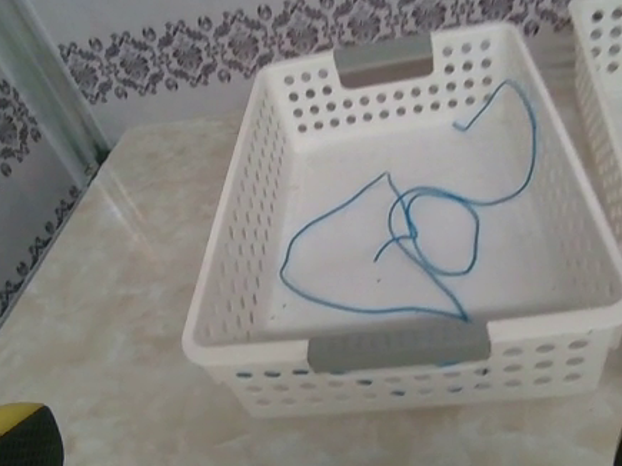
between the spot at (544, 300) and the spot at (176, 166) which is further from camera spot at (176, 166)
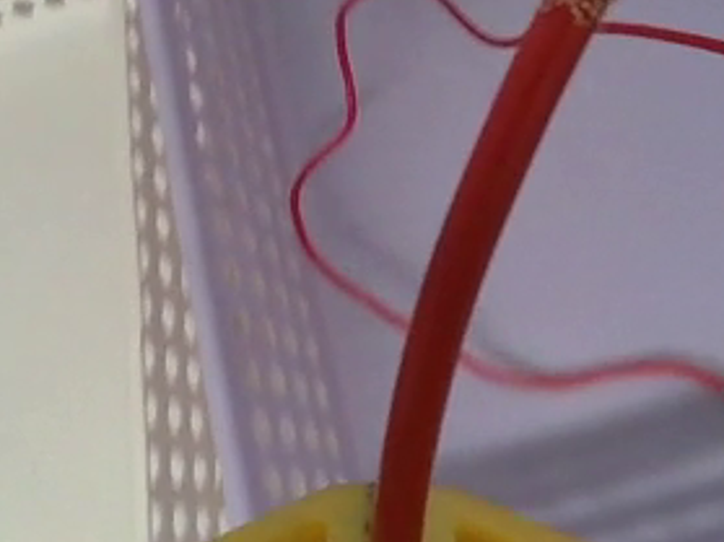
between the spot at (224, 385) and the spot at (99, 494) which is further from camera spot at (99, 494)
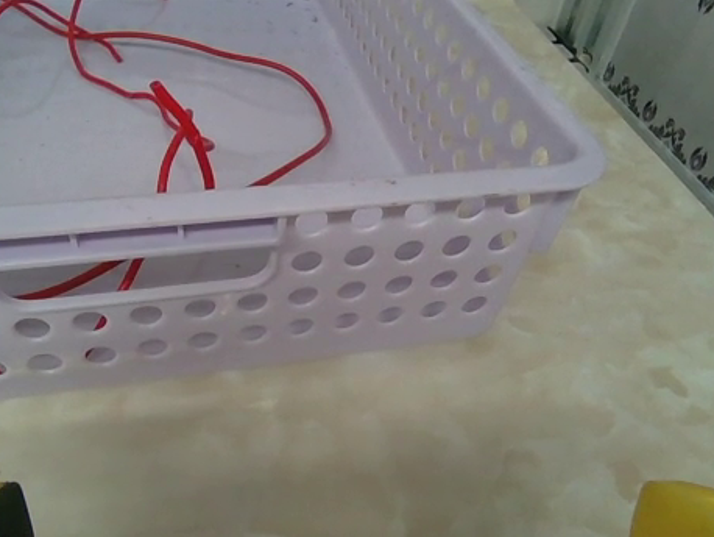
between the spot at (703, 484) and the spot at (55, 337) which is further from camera spot at (703, 484)
